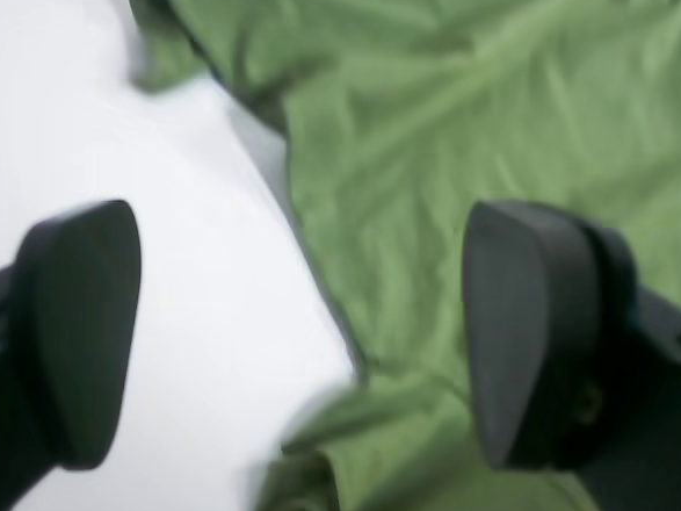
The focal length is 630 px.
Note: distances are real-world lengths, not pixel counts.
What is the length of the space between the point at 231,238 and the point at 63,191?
0.311ft

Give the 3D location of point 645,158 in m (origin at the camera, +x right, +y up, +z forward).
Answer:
(0.191, 0.061, 0.406)

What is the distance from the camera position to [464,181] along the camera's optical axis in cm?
37.8

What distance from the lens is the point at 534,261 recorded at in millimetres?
84

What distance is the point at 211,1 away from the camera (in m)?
0.377

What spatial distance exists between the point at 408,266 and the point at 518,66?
0.155 meters

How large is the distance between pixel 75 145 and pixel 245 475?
203 millimetres

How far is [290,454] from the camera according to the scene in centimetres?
31.0

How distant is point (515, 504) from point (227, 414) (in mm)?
150

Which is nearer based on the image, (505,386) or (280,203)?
(505,386)

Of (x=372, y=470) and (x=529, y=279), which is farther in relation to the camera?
(x=372, y=470)

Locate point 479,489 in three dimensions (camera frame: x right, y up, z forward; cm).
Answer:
(6.9, -11.7, 31.3)

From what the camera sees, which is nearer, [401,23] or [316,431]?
[316,431]

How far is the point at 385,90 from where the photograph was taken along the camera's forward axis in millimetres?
379

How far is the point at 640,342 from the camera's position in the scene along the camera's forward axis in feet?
0.252

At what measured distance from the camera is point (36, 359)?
78mm

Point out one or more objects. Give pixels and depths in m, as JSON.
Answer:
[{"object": "shirt", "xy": [607, 90], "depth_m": 0.415}]

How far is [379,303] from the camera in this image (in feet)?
1.156
